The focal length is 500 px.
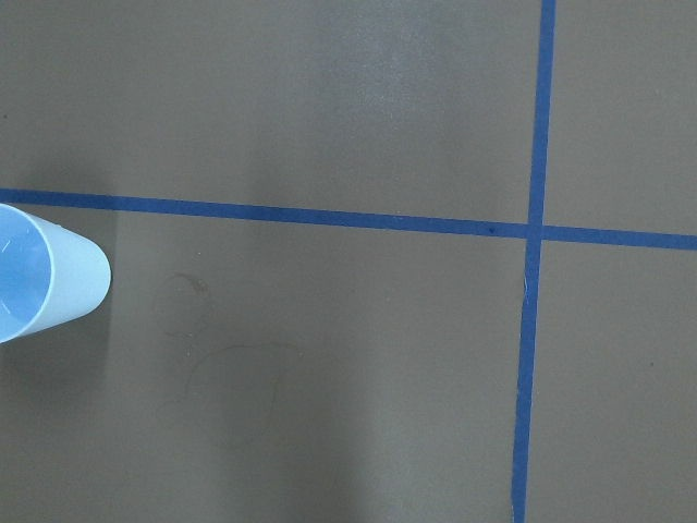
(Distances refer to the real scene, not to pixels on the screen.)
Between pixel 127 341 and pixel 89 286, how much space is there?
0.178ft

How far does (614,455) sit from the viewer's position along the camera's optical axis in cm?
34.0

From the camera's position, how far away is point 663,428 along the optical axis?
1.116 ft

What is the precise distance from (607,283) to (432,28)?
216mm

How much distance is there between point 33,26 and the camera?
363 mm

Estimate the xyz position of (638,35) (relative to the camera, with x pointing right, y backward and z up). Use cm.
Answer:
(20.4, -35.2, 15.8)

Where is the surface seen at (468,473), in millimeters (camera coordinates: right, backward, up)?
(82, -341, -145)

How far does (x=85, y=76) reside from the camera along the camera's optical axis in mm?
360

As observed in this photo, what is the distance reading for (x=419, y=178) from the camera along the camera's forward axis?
0.351 metres

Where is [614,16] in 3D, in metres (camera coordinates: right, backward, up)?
(0.188, -0.353, 0.171)

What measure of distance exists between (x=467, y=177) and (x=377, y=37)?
0.118 metres

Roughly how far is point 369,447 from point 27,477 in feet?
0.782

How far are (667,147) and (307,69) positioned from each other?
0.844 ft

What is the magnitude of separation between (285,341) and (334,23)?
0.228m

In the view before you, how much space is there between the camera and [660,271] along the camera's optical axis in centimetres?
34.5

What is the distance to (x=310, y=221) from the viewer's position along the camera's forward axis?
35.1cm

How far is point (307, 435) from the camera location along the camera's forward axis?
1.131 ft

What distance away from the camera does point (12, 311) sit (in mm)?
339
